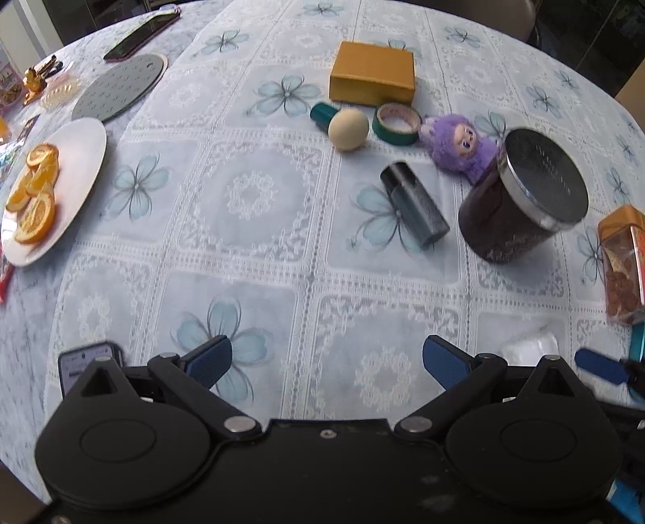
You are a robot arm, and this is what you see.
What's the length of the vector from the point at (x=437, y=148) to the point at (x=530, y=243) (centimetres)?
=> 11.6
Which one is closer up, the point at (x=183, y=98) or the point at (x=132, y=425)?
=> point at (x=132, y=425)
Distance from the point at (x=174, y=147) to the point at (x=132, y=425) (centimetres)?
=> 28.4
For this image, is the point at (x=530, y=243) less than 9.6 cm away from the camera?
=> No
